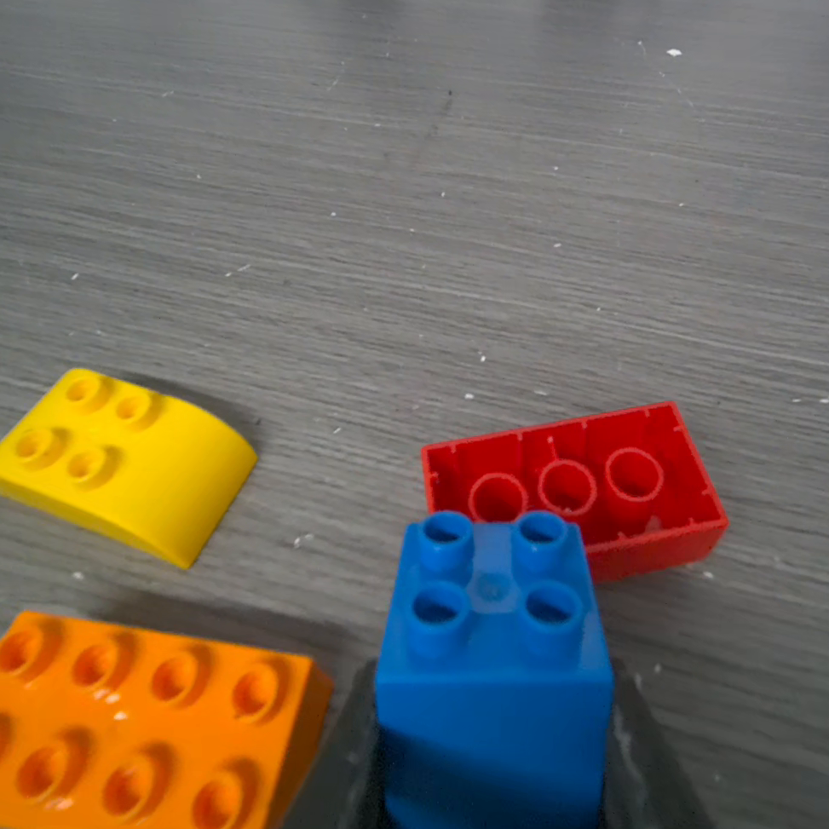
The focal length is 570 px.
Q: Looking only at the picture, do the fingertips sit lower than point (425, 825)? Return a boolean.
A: False.
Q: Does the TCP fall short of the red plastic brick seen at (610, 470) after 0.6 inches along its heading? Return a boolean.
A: True
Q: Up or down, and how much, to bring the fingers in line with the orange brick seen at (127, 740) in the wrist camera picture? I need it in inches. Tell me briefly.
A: Looks like 0.4 inches down.
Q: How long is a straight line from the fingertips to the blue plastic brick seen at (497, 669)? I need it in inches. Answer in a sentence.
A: The blue plastic brick seen at (497, 669) is 1.1 inches away.
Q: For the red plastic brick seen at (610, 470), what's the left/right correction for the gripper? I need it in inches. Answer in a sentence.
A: That's 0.9 inches to the right.
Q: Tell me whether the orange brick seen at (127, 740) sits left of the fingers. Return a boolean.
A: True
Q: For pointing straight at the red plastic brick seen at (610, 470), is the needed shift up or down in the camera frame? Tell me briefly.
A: In the picture, up.
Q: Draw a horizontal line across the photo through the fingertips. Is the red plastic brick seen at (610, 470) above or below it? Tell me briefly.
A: In the photo, the red plastic brick seen at (610, 470) is above the fingertips.
